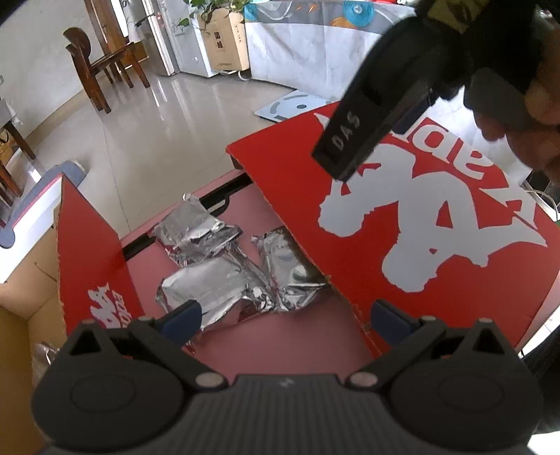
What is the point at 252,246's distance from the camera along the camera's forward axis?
0.829 ft

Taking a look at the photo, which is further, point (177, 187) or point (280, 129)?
point (177, 187)

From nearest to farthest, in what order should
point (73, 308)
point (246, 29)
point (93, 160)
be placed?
point (73, 308), point (246, 29), point (93, 160)

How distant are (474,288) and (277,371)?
0.533ft

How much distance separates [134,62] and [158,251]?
1972 millimetres

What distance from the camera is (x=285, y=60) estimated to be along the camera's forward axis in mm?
912

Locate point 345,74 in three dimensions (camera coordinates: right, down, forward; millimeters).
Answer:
(205, -570, 747)

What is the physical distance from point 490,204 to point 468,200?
0.089ft

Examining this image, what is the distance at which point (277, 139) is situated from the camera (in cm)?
27.7

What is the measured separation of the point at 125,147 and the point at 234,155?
1059 millimetres

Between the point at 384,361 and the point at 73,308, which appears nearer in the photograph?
the point at 384,361

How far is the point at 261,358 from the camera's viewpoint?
0.191 metres

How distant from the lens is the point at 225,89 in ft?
3.764

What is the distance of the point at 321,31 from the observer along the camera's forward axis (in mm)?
683

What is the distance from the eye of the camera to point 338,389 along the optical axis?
0.055 metres

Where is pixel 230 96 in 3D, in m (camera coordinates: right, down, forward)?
(-0.263, -0.678, 1.079)

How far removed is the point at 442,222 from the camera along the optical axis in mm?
188

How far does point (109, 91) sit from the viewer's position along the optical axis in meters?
1.950

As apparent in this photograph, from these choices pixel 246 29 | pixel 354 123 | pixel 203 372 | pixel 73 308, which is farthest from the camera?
pixel 246 29

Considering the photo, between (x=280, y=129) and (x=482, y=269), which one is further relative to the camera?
(x=280, y=129)

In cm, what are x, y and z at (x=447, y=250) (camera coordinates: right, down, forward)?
(12.5, 0.8, 17.4)

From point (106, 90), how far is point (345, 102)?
3240 millimetres

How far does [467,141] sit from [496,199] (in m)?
0.527
